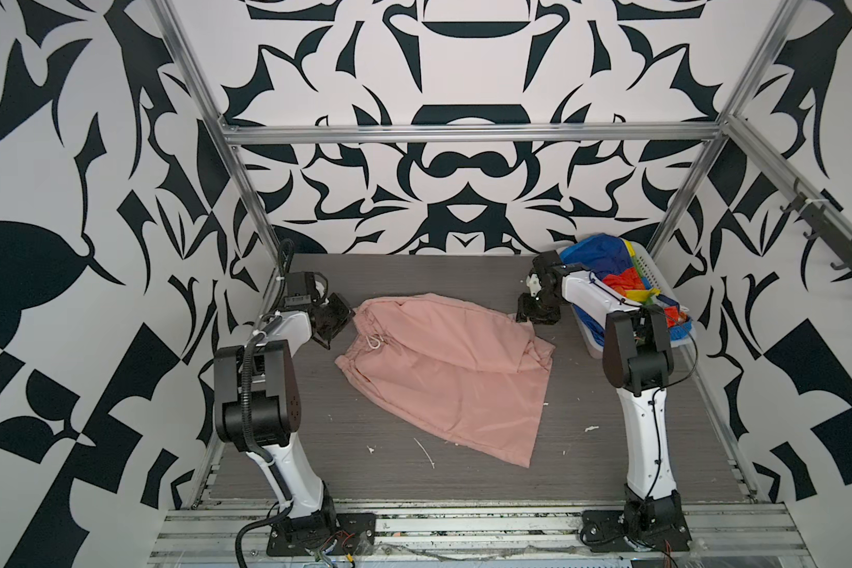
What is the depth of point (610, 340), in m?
0.639
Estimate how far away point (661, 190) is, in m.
1.115
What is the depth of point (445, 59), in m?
0.846
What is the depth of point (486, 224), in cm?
118.8
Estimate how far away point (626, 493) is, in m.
0.706
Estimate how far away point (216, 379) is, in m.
0.513
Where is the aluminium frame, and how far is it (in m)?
(540, 535), 0.765 m
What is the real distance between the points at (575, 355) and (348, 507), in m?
0.634
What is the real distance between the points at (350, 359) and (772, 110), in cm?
109.1
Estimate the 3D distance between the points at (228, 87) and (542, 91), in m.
0.718
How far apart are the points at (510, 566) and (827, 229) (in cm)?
81.4
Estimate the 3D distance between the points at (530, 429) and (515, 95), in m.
0.770
